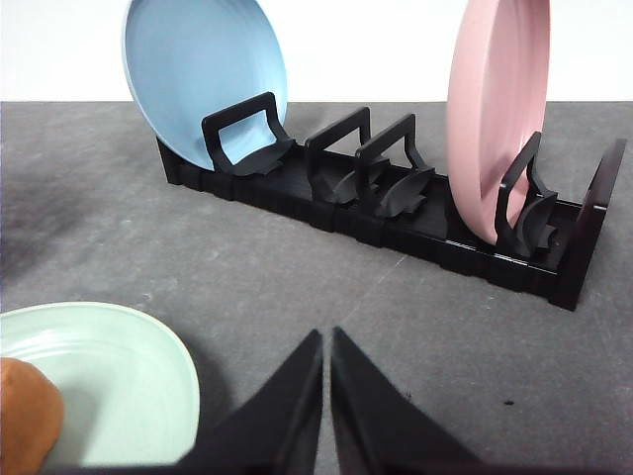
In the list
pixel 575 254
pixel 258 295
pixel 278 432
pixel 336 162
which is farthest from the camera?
pixel 336 162

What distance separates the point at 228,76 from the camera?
0.489 m

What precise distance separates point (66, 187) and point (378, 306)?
0.374 m

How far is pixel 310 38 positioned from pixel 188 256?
443 mm

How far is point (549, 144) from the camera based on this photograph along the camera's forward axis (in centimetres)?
53.1

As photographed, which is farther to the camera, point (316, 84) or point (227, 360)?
point (316, 84)

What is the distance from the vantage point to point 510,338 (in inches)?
11.03

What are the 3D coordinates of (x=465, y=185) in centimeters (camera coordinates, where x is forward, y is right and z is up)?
(27.1, 8.5, 3.1)

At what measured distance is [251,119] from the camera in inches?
19.35

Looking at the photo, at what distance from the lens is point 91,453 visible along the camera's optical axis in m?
0.222

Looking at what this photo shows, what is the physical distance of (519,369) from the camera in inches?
10.25

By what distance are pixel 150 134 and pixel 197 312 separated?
39.4 cm

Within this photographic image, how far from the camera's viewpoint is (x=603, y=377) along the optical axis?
9.97 inches

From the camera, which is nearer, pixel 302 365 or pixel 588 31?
pixel 302 365

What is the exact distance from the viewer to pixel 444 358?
26.9 centimetres

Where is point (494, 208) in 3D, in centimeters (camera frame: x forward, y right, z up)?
(32.2, 12.1, 2.0)

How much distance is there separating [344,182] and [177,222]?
0.522 ft

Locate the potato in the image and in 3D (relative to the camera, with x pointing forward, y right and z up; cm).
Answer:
(25,415), at (20.1, -13.5, -8.0)
